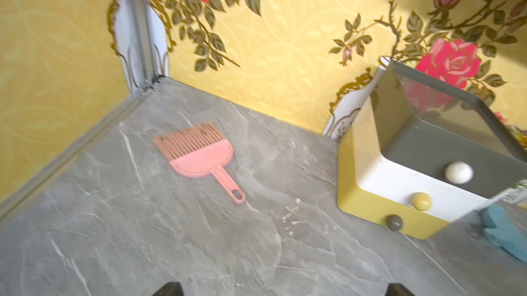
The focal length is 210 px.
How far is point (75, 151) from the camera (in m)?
0.377
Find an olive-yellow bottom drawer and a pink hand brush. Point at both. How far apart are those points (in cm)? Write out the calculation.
Olive-yellow bottom drawer: at (360, 202), depth ~ 40.8 cm
Pink hand brush: at (198, 151), depth ~ 42.0 cm
Gap across the image ~ 32.6 cm
Depth gap = 42.0 - 40.8 = 1.2 cm
Distance = sqrt(gap across the image**2 + depth gap**2) = sqrt(32.6**2 + 1.2**2) = 32.6 cm
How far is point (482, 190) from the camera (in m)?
0.333
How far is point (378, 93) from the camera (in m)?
0.417
